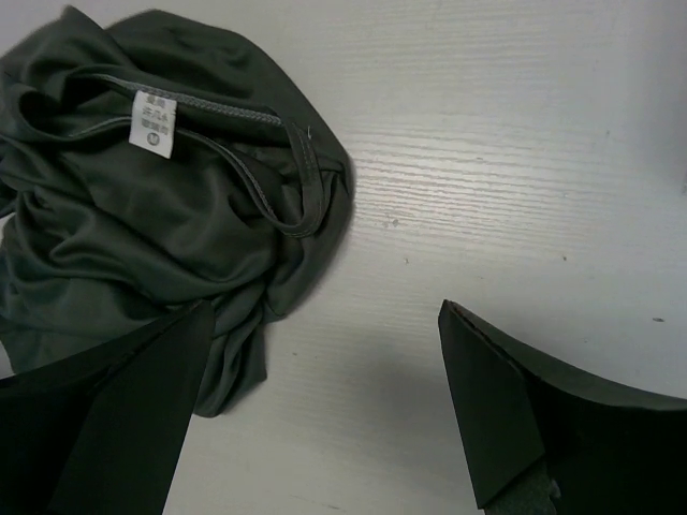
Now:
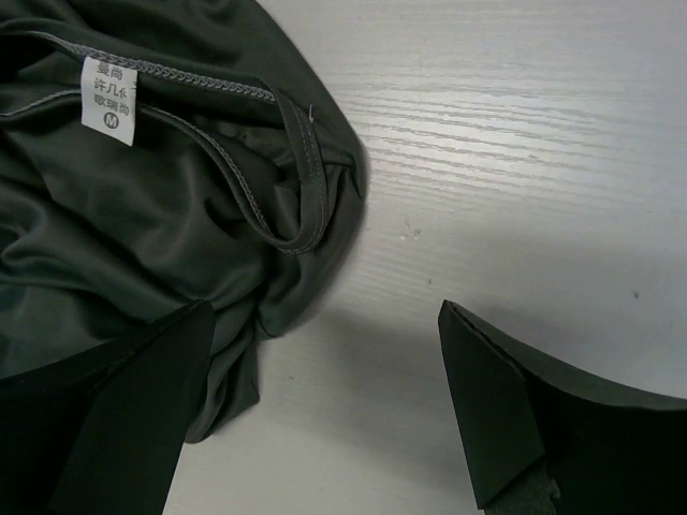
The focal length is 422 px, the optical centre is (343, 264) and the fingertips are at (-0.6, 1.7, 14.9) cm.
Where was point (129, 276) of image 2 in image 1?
[162, 262]
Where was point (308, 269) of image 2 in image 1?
[309, 251]
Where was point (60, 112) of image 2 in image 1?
[111, 134]
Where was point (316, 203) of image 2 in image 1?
[315, 199]
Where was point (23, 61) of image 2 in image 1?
[82, 98]
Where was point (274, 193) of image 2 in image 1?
[281, 191]
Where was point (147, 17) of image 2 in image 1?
[183, 64]
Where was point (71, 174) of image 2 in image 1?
[116, 183]
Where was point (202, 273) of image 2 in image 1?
[223, 256]
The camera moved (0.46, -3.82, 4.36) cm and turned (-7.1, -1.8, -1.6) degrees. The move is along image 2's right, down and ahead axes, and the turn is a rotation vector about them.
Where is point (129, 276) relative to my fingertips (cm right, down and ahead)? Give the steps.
Same point in image 1: (162, 262)
Lens distortion: small
Corrected for the turn = (162, 262) rotated by (7.1, 1.8, 1.6) degrees = (177, 205)
Parallax in y = 205 - 276 = -71 px
Pixels from centre = 205 - 264 = -59 px
Depth = (focal length * move down - pixels from centre * move ahead) / parallax = (422 * (-3.82) - (-59) * 4.36) / (-71) = (-1612.04 - (-257.24)) / (-71) = -1354.8 / (-71) = 19.1 cm
Right of the camera ~ -9.9 cm
Down from the camera ~ 0.6 cm
Offset = (right, down, depth) - fingertips = (-9.9, 0.6, 19.1) - (-0.6, 1.7, 14.9) = (-9.3, -1.1, 4.2) cm
Between the fingers? no
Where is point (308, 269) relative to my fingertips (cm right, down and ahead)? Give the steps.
Same point in image 1: (309, 251)
Lens distortion: small
Corrected for the turn = (309, 251) rotated by (7.1, 1.8, 1.6) degrees = (323, 197)
Parallax in y = 197 - 269 = -72 px
Pixels from centre = 197 - 264 = -67 px
Depth = (focal length * move down - pixels from centre * move ahead) / parallax = (422 * (-3.82) - (-67) * 4.36) / (-72) = (-1612.04 - (-292.12)) / (-72) = -1319.92 / (-72) = 18.3 cm
Right of the camera = (x - centre x) * depth / focal length = (308 - 343) * 18.3 / 422 = -1.5 cm
Down from the camera = (y - centre y) * depth / focal length = (269 - 264) * 18.3 / 422 = 0.2 cm
Offset = (right, down, depth) - fingertips = (-1.5, 0.2, 18.3) - (-0.6, 1.7, 14.9) = (-0.9, -1.5, 3.4) cm
Between the fingers? no
